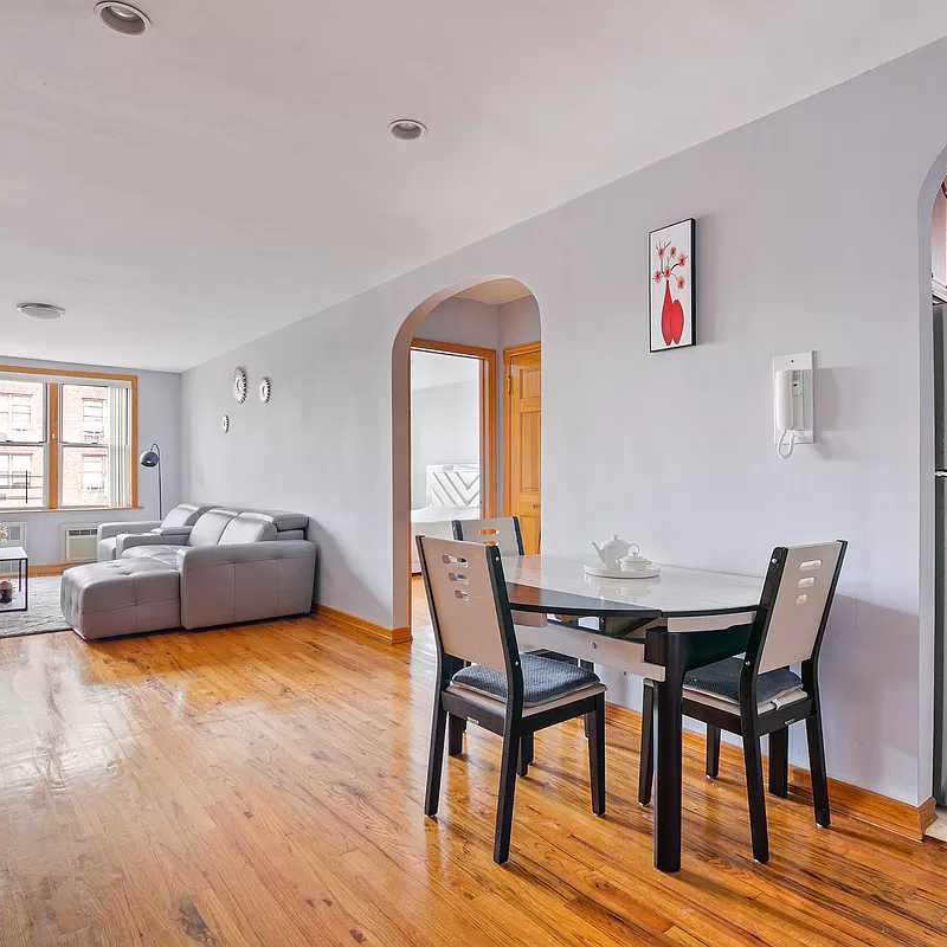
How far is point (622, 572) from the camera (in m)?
2.54
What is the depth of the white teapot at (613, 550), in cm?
256.1
